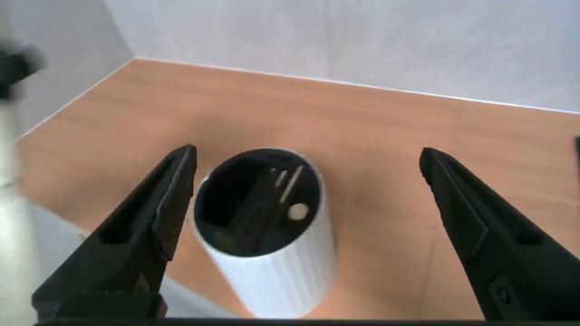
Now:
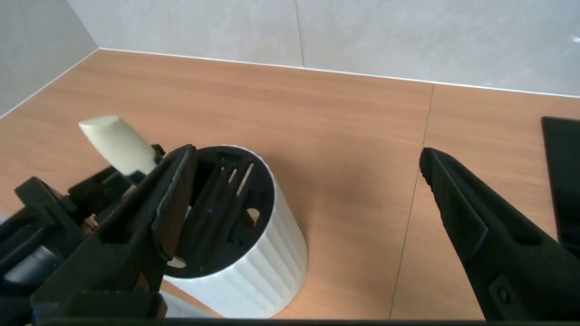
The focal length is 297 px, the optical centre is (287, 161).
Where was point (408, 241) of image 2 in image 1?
[433, 256]
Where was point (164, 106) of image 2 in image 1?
[195, 114]
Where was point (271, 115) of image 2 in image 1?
[298, 126]
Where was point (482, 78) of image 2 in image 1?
[511, 95]
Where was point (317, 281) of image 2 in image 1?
[343, 290]
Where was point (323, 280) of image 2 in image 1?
[348, 289]
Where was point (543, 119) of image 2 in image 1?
[575, 138]
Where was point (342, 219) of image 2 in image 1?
[367, 231]
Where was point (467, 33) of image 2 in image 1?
[497, 52]
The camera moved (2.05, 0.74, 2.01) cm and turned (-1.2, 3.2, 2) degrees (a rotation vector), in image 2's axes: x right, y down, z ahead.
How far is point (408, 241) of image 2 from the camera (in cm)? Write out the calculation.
In image 1: (433, 256)
Lens distortion: small
Corrected for the turn = (433, 256) rotated by (1.2, -3.2, -2) degrees = (415, 242)
Shift in x = 415 − 408 = 7 px, too small to triangulate
Estimated depth ≈ 41.7 cm
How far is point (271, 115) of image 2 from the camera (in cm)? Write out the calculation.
In image 1: (298, 126)
Lens distortion: small
Corrected for the turn = (298, 126) rotated by (1.2, -3.2, -2) degrees = (280, 120)
Shift in x = 280 − 271 = 9 px, too small to triangulate
Estimated depth ≈ 65.9 cm
